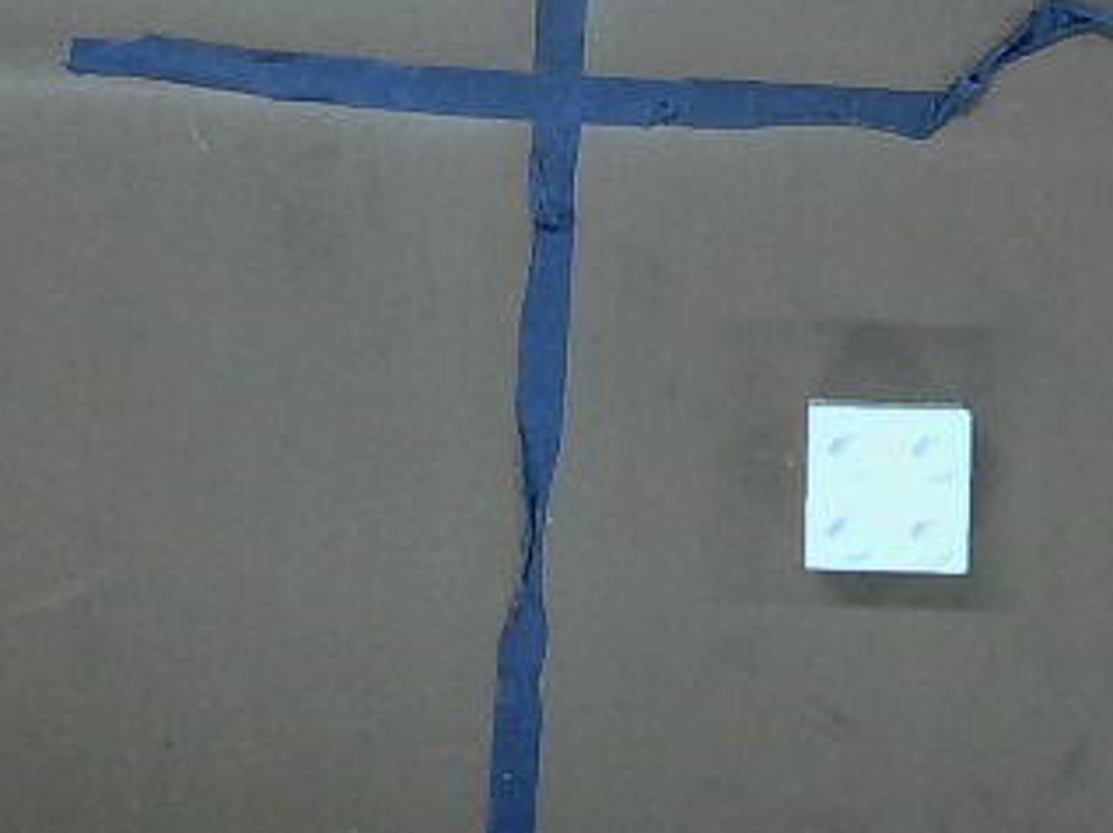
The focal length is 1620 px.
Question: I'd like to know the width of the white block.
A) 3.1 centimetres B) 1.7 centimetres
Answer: A)

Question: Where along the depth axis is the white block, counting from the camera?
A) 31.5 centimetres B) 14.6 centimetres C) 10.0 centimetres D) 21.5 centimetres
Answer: A)

